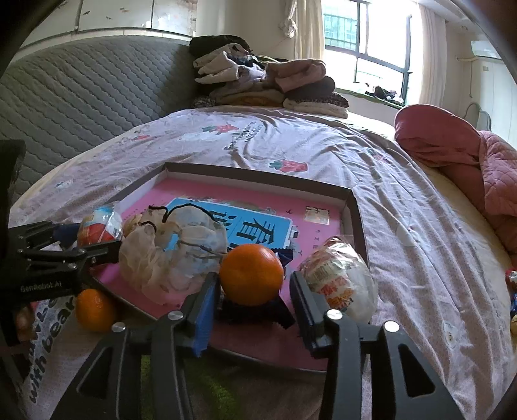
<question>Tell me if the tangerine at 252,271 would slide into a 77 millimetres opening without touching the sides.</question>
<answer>yes</answer>
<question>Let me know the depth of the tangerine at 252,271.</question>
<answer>10.6 centimetres or so.</answer>
